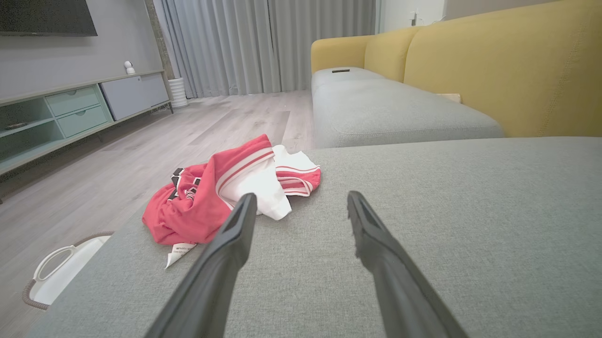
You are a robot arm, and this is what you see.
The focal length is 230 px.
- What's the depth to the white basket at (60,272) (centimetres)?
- Close to 57.1 centimetres.
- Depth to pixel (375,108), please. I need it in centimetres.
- It's 82.9 centimetres away.
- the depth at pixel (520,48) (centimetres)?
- Roughly 67.6 centimetres from the viewpoint.
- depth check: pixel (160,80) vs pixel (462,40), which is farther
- That would be pixel (160,80).
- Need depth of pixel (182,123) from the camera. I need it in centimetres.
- The depth is 241.1 centimetres.
